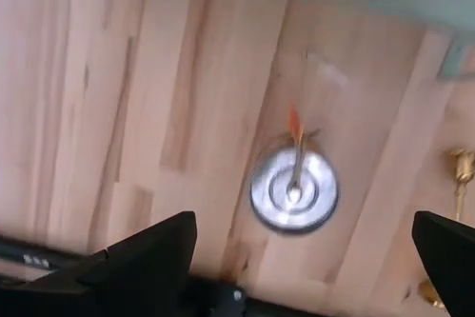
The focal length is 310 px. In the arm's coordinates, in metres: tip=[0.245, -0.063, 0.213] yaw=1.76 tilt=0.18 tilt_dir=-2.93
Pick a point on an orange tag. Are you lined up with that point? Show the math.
Orange tag: at (297, 128)
Spot straight below the gripper: (290, 157)
Gap right in the picture ≈ 0.008 m
Gap up in the picture ≈ 0.030 m
Picture right, in the arm's axes = (cos(yaw), sin(yaw)) = (cos(1.76), sin(1.76)) = (-0.188, 0.982)
Picture up, in the arm's axes = (-sin(yaw), cos(yaw)) = (-0.982, -0.188)
Move = gap right × picture right + gap up × picture up = 0.008 × (-0.188, 0.982) + 0.030 × (-0.982, -0.188) = (-0.031, 0.002) m
Goal = tip + move = (0.245, -0.063) + (-0.031, 0.002) = (0.214, -0.061) m
Distance to move = √((-0.031)² + 0.002²) = 0.031 m
Lined up (within 0.02 m)? 0.031 ≥ 0.02, so no
